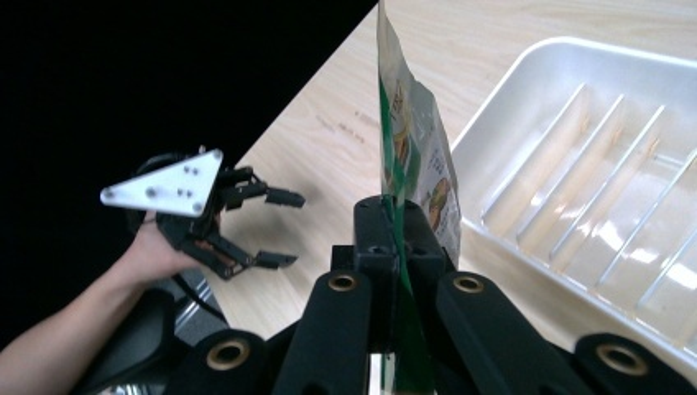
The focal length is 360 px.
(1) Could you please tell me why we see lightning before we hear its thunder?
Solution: Light travels through air much faster than sound does.
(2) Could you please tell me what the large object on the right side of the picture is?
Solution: It is a white plastic tray with raised ridges across its bottom.
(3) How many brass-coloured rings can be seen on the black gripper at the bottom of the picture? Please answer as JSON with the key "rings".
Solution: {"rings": 4}
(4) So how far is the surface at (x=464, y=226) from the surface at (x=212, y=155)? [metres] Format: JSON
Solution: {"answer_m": 0.229}
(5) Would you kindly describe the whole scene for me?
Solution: A black gripper in the foreground is holding a thin printed packet with green on it above a light wood-grain surface. A pale ridged container sits to one side, and on the other a person's arm reaches in beside a second black gripper with a white triangular plate. The area beyond the edge of the surface is mostly dark.
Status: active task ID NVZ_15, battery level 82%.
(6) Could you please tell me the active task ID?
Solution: It is NVZ_15.
